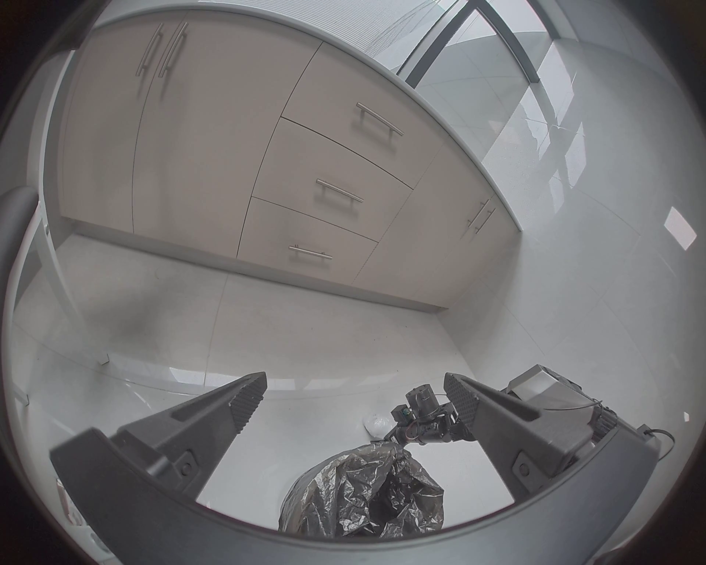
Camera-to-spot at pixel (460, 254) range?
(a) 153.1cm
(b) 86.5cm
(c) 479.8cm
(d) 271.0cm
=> b
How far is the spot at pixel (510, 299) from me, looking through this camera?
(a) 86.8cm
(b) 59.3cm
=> a
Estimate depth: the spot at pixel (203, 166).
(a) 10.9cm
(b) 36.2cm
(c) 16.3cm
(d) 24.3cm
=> b
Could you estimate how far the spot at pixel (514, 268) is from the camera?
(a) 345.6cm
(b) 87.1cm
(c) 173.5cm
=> b
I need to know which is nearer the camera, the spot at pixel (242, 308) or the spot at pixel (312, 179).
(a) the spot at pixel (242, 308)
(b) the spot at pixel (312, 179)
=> b
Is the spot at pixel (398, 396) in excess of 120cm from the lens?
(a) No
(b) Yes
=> a
